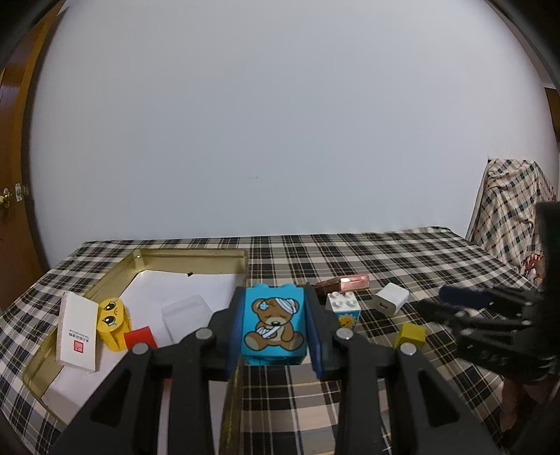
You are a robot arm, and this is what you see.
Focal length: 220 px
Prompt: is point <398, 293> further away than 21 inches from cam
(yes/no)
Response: No.

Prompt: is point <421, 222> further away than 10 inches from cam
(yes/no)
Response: Yes.

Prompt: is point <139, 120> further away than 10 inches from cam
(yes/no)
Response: Yes.

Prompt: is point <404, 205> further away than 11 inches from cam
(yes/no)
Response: Yes.

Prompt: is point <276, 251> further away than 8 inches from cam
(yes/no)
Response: Yes.

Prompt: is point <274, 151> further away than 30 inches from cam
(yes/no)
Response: No.

